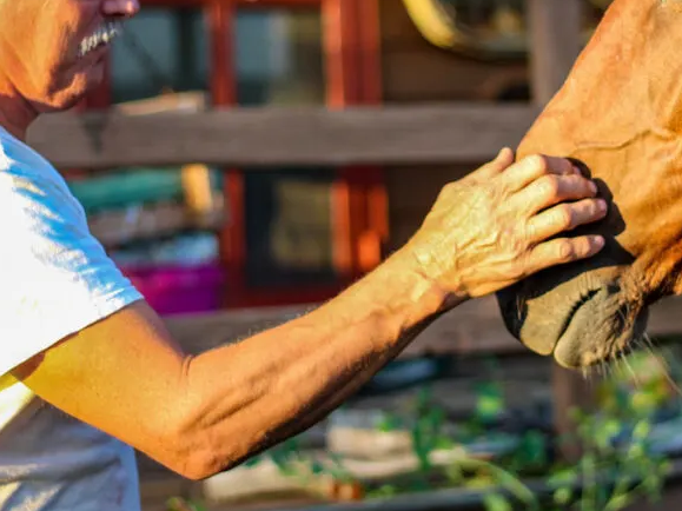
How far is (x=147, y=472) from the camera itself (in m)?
3.32

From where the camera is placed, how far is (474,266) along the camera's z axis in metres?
1.52

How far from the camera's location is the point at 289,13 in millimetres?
6172

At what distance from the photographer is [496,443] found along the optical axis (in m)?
3.26

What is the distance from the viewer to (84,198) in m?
4.62

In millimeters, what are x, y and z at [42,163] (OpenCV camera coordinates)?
(-392, -122, 1693)

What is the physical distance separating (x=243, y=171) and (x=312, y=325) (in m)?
4.70

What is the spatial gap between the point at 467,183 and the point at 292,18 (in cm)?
477

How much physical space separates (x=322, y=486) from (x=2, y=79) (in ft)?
5.42

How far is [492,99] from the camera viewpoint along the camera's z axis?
21.0ft

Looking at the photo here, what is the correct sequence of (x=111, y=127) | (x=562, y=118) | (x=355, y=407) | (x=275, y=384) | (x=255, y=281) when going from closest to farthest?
(x=275, y=384) < (x=562, y=118) < (x=111, y=127) < (x=355, y=407) < (x=255, y=281)

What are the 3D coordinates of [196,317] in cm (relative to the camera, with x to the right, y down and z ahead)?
(-33, 14, 289)

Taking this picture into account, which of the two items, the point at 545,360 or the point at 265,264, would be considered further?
the point at 265,264

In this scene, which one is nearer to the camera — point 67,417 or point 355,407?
point 67,417

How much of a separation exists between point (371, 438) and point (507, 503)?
0.55 metres

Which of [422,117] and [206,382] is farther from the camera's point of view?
[422,117]

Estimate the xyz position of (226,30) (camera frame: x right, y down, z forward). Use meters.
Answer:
(-0.54, -1.07, 6.00)

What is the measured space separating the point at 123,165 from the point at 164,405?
57.6 inches

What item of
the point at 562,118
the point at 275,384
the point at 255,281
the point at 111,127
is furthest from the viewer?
the point at 255,281

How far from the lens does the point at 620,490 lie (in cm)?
309

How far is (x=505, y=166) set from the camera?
62.5 inches

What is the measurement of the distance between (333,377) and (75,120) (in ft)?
5.11

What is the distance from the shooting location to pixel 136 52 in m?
5.91
